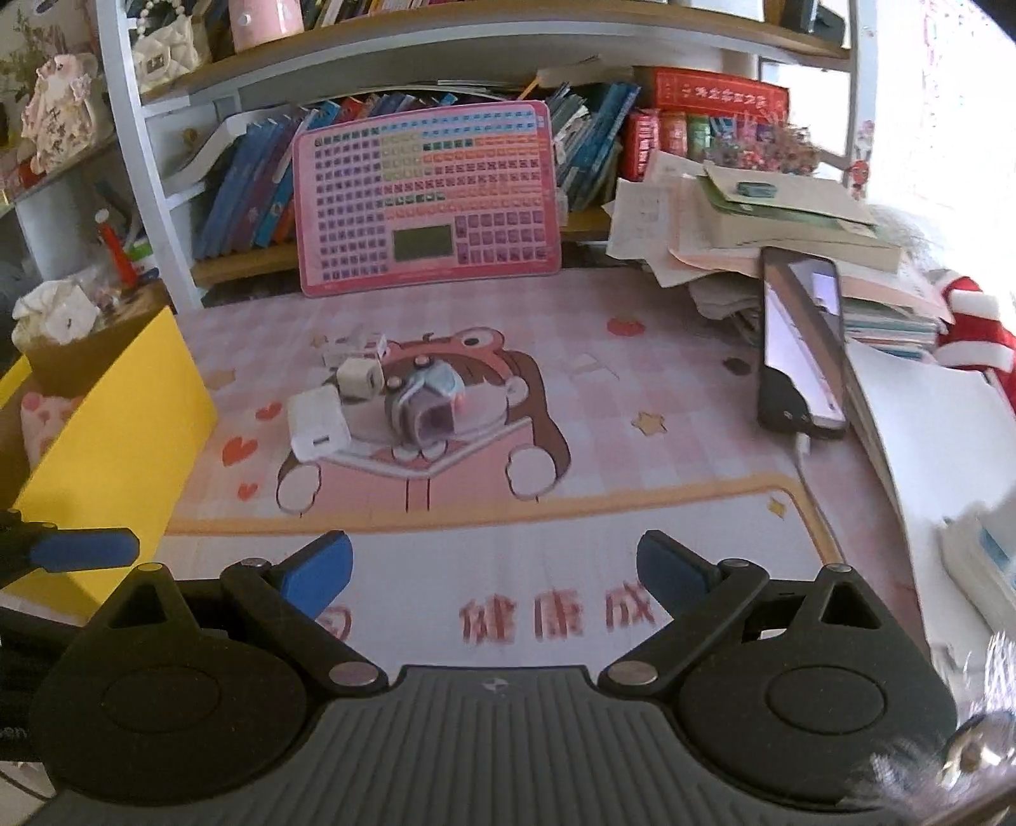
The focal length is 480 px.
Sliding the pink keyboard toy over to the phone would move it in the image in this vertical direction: down.
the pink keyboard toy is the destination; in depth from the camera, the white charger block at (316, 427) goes farther
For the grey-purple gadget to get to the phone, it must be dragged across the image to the right.
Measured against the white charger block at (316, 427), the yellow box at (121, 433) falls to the left in the image.
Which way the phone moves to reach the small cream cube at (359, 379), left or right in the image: left.
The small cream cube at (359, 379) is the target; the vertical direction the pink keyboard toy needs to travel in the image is down.
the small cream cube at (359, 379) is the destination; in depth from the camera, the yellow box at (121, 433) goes farther
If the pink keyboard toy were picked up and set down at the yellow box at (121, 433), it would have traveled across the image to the left.
